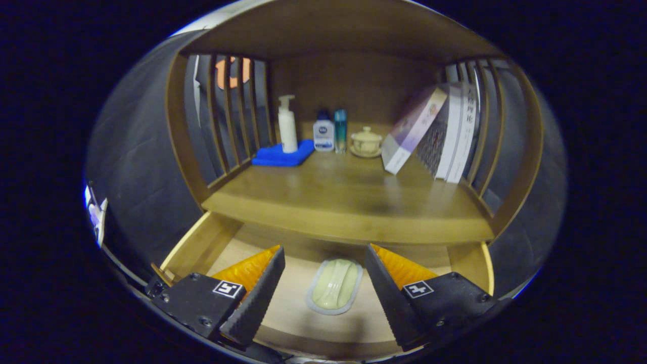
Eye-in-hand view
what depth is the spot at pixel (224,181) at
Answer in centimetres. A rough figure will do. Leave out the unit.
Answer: 32
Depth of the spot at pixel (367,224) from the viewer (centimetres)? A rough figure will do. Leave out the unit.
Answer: 21
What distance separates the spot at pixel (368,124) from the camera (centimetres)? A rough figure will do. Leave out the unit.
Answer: 43
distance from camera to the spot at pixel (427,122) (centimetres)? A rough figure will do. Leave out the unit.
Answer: 25
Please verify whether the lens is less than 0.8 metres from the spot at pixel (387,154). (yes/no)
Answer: Yes.
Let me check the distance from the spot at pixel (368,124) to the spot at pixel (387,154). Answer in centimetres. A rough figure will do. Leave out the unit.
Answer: 14
